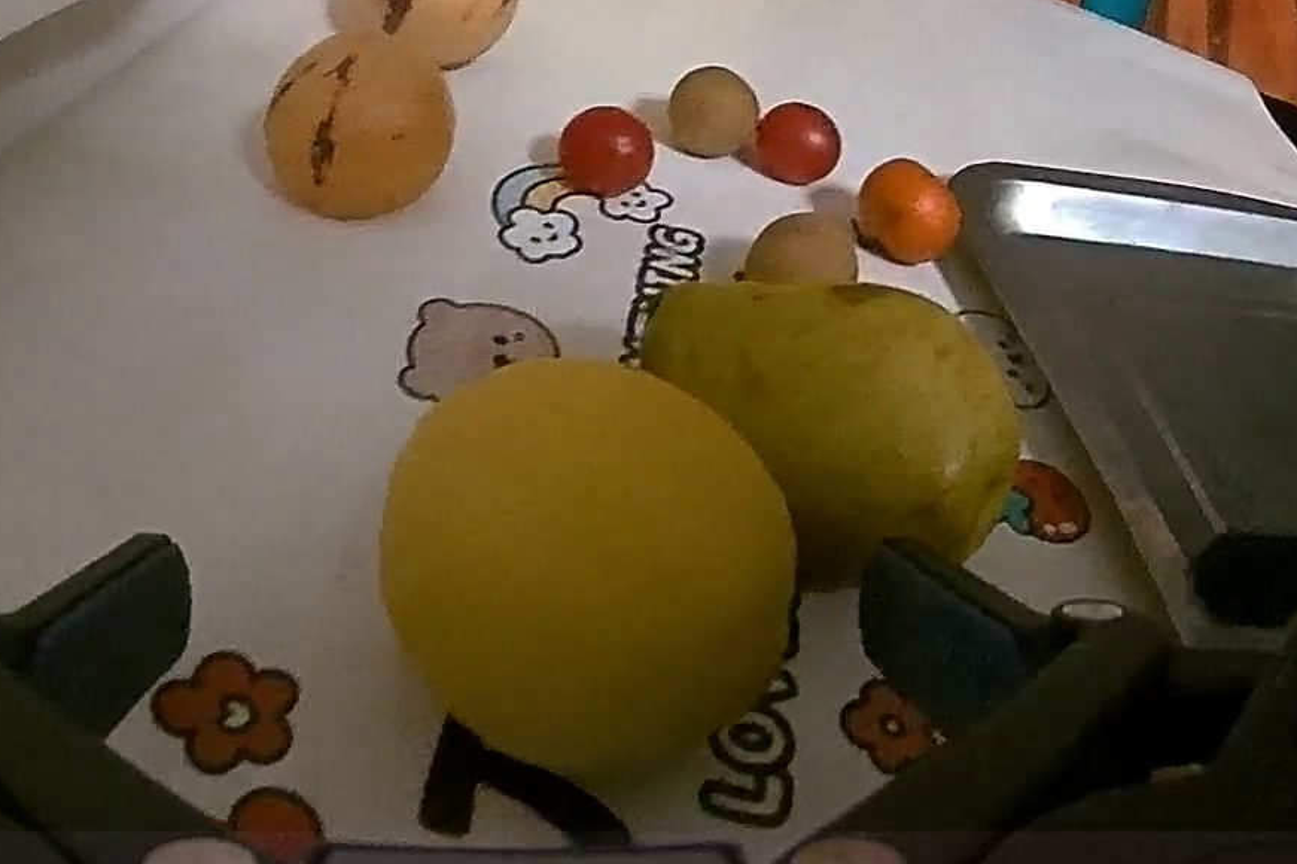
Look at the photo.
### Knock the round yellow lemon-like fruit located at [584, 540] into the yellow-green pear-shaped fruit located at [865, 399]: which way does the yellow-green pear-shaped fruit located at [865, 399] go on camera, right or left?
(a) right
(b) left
a

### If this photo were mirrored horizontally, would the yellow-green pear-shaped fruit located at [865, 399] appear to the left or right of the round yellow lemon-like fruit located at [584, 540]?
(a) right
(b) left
b

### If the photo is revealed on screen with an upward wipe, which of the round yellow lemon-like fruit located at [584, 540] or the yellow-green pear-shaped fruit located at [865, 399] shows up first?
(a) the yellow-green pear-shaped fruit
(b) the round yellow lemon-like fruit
b

